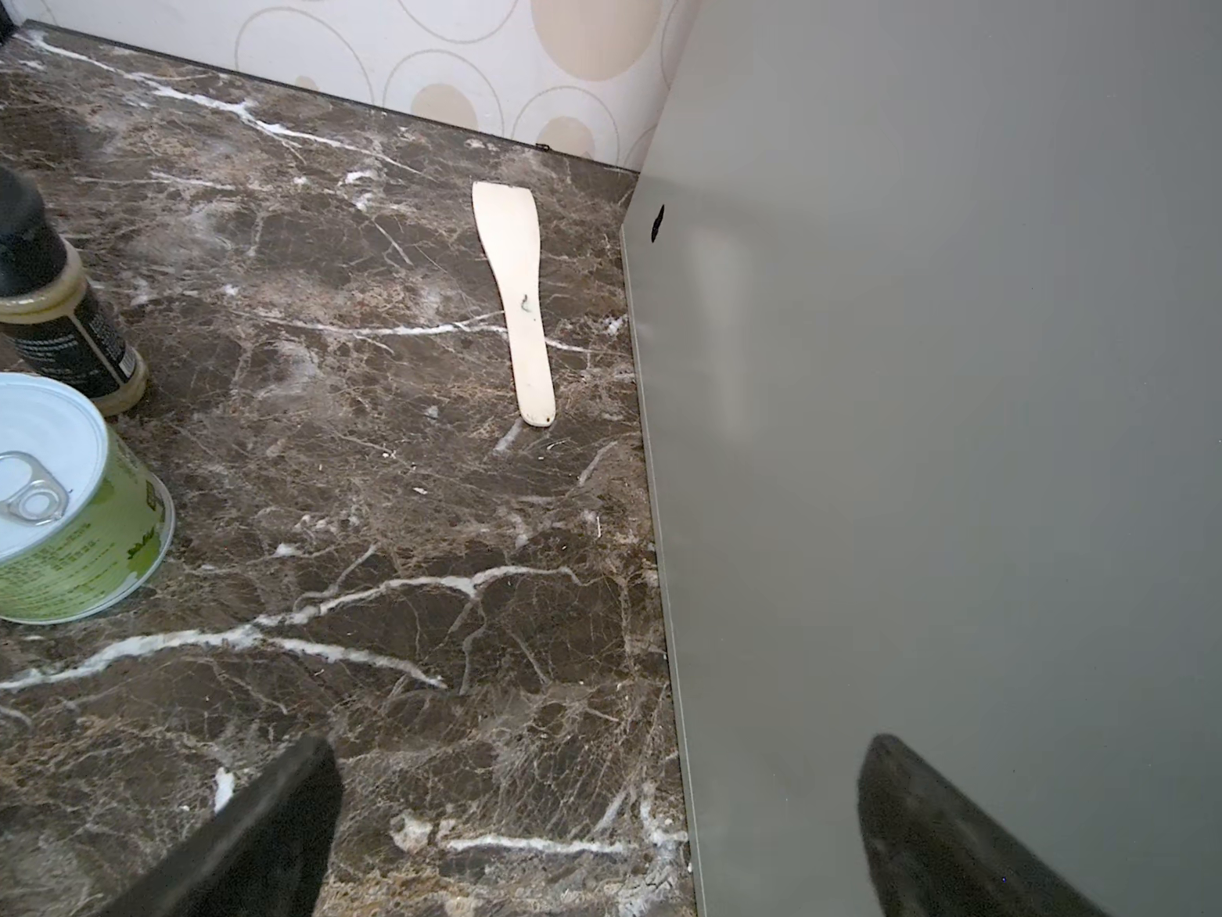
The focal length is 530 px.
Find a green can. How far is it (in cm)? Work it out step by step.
Location: (56, 552)
Edges: (13, 373), (13, 621)
Size in pixels = 621 − 373 = 248 px
Physical size ≈ 9.1 cm
Distance from the camera = focal length × physical size ÷ size in pixels = 530 × 9.1 ÷ 248 = 19.4 cm
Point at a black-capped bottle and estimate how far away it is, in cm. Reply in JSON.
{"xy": [15, 268], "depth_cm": 19.2}
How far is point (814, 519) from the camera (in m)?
0.19
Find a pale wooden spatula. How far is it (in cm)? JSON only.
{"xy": [514, 300], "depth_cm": 37.5}
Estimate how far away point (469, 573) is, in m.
0.28
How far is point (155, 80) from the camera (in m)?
0.38
